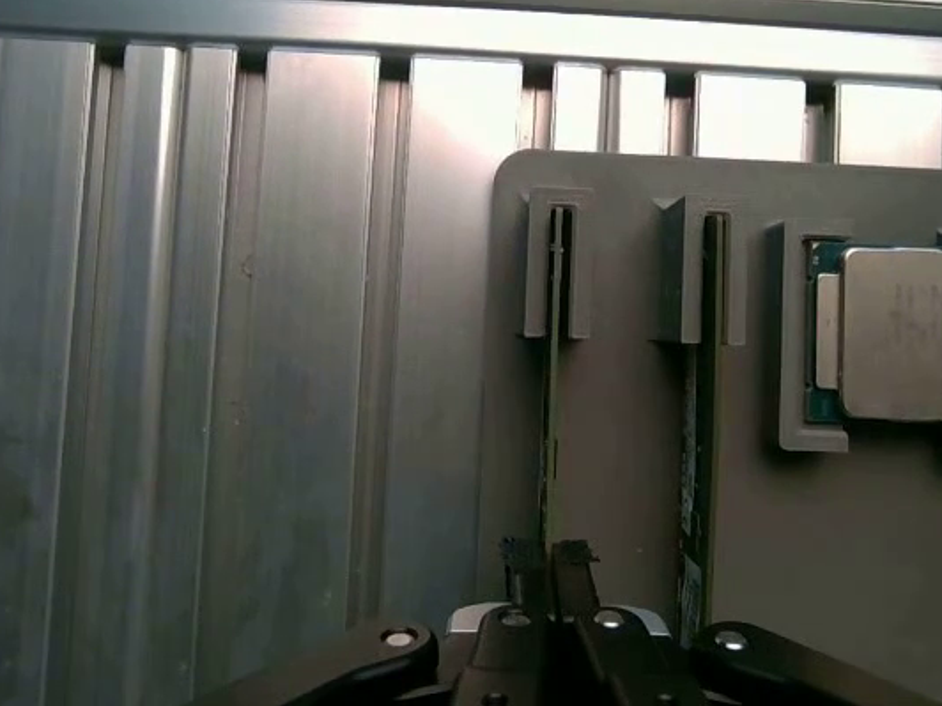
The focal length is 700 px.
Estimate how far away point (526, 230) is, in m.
0.17
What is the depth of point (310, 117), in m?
0.19
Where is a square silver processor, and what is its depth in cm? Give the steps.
Pixel: (914, 301)
Opposite edges: (915, 250), (915, 420)
Apparent size = 420 - 250 = 170 px
Physical size ~ 4.2 cm
Depth = focal length * physical size / apparent size = 700 * 4.2 / 170 = 17.3 cm
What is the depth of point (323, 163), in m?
0.19
